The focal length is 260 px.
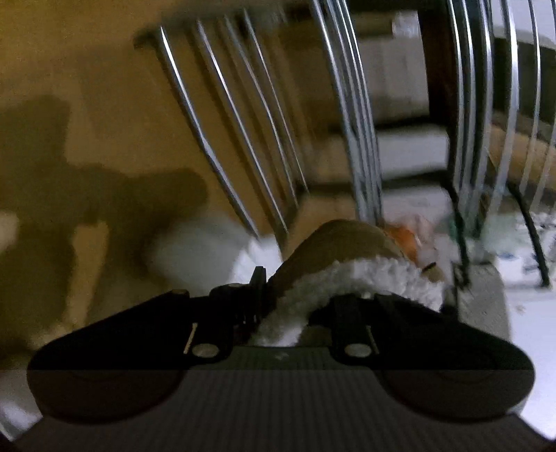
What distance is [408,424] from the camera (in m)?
0.035

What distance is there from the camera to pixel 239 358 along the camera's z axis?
0.197 ft

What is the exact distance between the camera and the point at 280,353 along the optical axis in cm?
6.3

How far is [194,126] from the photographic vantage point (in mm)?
237

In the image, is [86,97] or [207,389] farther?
[86,97]

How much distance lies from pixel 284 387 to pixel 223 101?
300mm

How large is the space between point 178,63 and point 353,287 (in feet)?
0.809

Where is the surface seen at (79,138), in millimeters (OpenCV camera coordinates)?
(-140, -62, 136)

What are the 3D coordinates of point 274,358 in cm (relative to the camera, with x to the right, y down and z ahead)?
(-0.1, 3.3, 6.0)

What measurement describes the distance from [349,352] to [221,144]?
27.2 cm

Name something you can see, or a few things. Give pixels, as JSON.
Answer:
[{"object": "chrome wire shoe rack", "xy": [243, 138]}]

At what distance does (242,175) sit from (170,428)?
0.313 m

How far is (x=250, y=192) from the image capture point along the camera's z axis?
1.142 feet

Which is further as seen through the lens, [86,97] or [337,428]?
[86,97]

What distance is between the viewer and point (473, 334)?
5.6cm

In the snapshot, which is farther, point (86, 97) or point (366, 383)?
point (86, 97)

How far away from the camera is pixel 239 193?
0.327m

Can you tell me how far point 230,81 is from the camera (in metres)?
0.284
